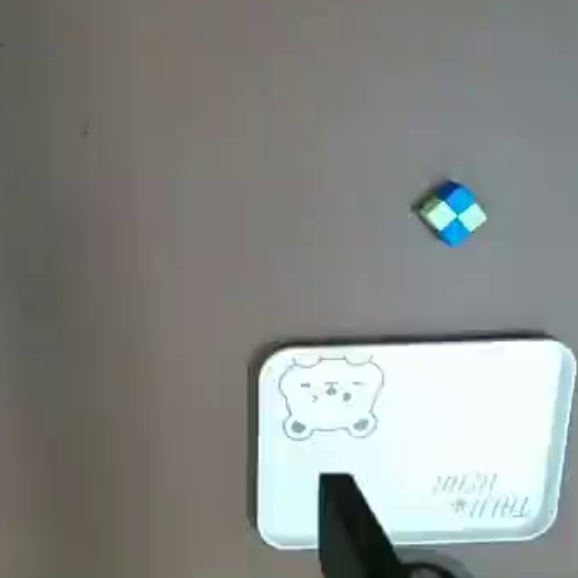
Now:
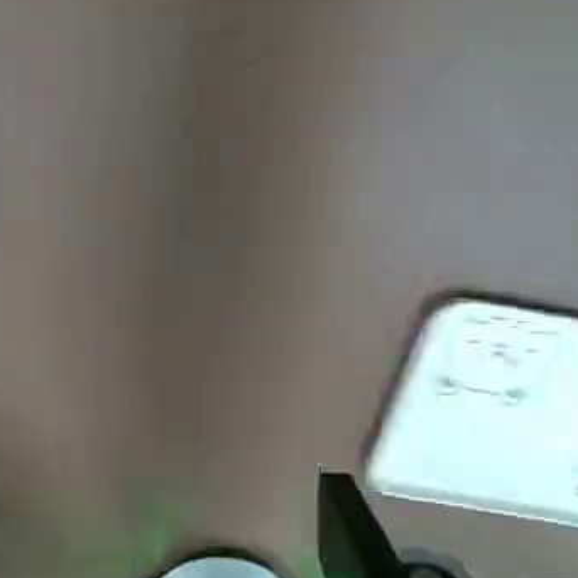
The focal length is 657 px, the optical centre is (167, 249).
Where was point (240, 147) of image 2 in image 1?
[52, 263]
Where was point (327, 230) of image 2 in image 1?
[145, 315]
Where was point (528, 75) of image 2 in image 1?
[257, 155]
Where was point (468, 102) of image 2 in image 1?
[220, 186]
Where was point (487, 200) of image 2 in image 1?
[266, 260]
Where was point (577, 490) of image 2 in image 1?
[454, 506]
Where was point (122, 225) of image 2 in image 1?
out of view
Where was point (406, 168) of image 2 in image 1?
[190, 249]
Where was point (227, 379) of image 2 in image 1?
[105, 468]
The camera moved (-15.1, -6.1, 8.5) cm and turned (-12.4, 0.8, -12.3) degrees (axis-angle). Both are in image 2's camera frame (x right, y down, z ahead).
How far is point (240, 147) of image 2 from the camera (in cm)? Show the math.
In image 1: (52, 263)
Lens distortion: small
Corrected for the turn = (52, 263) rotated by (12.4, -0.8, 12.3) degrees = (55, 93)
Parallax in x = 55 - 240 = -185 px
Pixels from centre = 55 - 167 = -112 px
Depth = (focal length · move right - pixels from centre · move ahead) / parallax = (657 · (-15.1) - (-112) · 8.5) / (-185) = (-9920.7 - (-952)) / (-185) = -8968.7 / (-185) = 48.5 cm
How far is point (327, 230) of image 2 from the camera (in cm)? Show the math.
In image 1: (145, 315)
Lens distortion: small
Corrected for the turn = (145, 315) rotated by (12.4, -0.8, 12.3) degrees = (137, 166)
Parallax in x = 137 - 327 = -190 px
Pixels from centre = 137 - 167 = -30 px
Depth = (focal length · move right - pixels from centre · move ahead) / parallax = (657 · (-15.1) - (-30) · 8.5) / (-190) = (-9920.7 - (-255)) / (-190) = -9665.7 / (-190) = 50.9 cm
